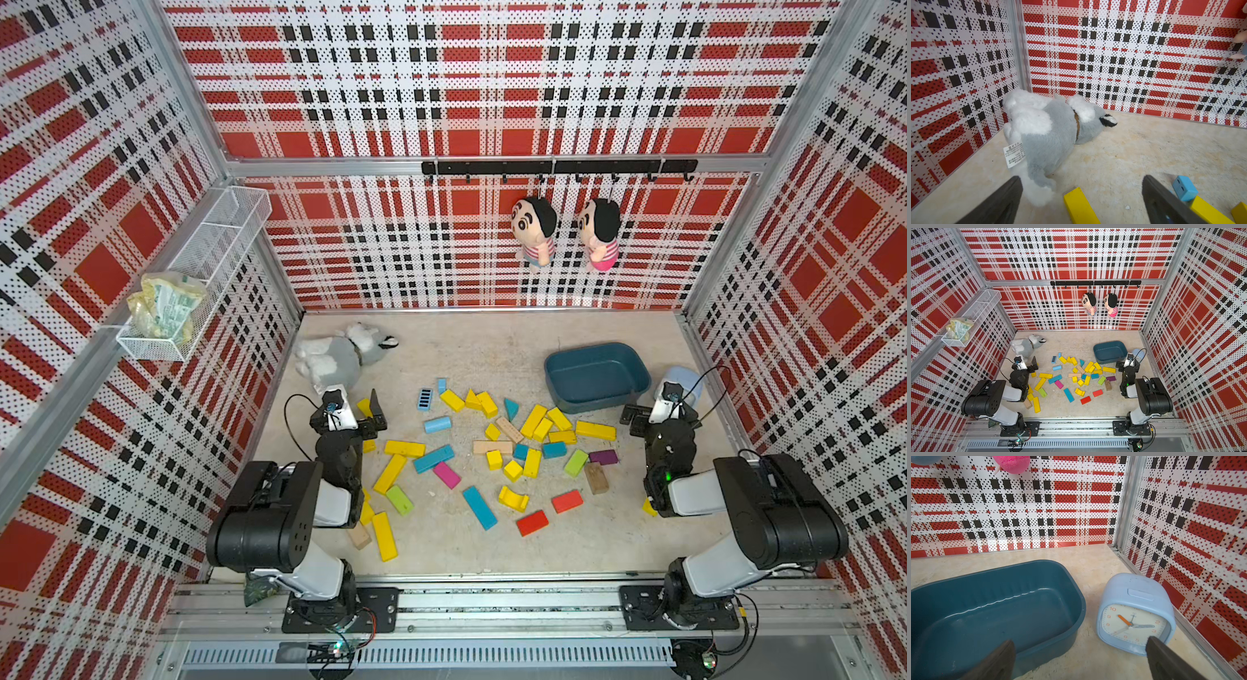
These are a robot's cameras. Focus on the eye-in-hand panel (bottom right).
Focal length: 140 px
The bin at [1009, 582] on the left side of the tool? Yes.
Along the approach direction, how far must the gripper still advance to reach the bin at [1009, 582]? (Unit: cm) 15.1 cm ahead.
